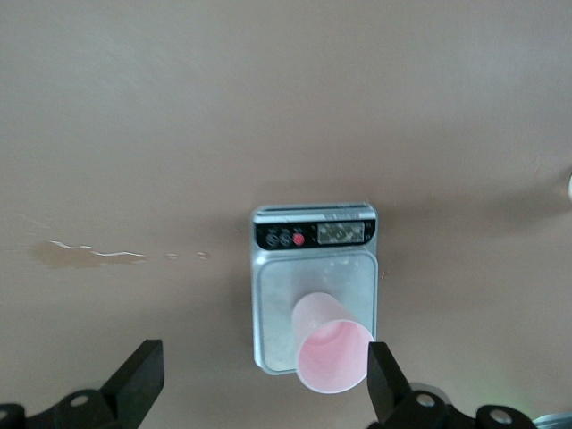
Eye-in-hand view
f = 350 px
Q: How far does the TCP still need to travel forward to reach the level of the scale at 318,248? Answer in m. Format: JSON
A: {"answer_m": 0.235}
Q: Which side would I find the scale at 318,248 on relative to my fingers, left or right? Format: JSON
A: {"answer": "right"}
